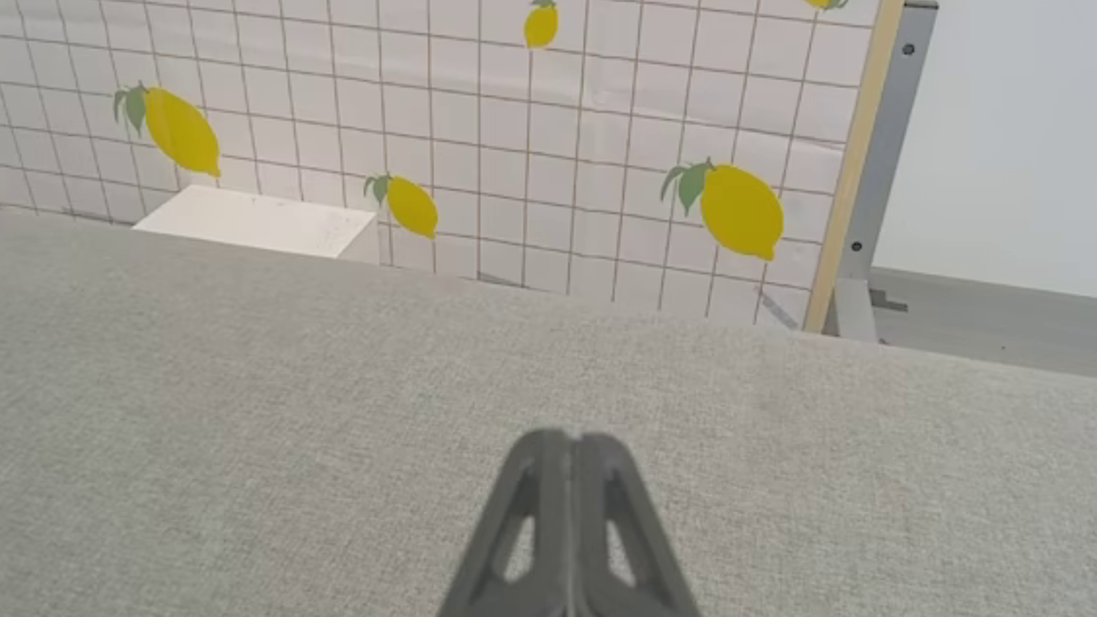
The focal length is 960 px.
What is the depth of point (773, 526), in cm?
30.8
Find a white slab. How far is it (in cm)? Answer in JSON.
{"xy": [211, 213], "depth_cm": 95.7}
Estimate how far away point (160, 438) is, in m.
0.328
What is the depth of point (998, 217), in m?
0.992
